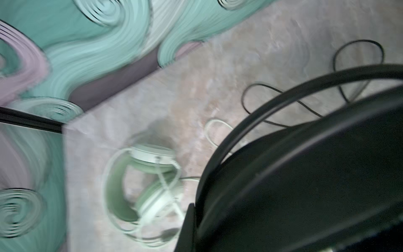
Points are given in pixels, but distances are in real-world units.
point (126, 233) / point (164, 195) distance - 207 mm
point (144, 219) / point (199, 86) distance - 322 mm
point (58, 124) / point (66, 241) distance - 376 mm
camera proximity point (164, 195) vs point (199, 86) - point (164, 195)
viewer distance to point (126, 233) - 365 mm
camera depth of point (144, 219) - 269 mm
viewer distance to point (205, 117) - 374 mm
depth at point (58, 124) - 532 mm
